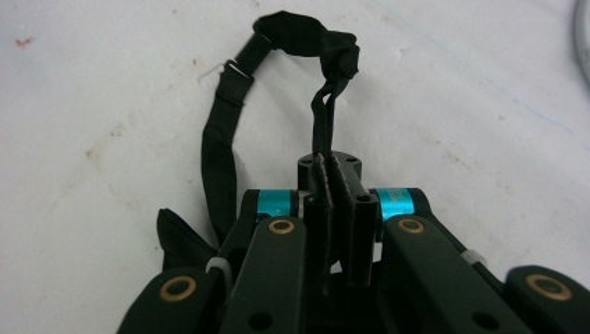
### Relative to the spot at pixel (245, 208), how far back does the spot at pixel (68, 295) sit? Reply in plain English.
The additional distance from the camera to the spot at pixel (68, 295), beyond the spot at pixel (245, 208), is 1.9 in.

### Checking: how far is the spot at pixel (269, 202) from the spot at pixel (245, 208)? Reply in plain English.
Going straight from the spot at pixel (269, 202) to the spot at pixel (245, 208) covers 0.3 in.

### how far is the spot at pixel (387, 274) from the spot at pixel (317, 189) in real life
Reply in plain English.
The estimated distance from the spot at pixel (387, 274) to the spot at pixel (317, 189) is 1.2 in.

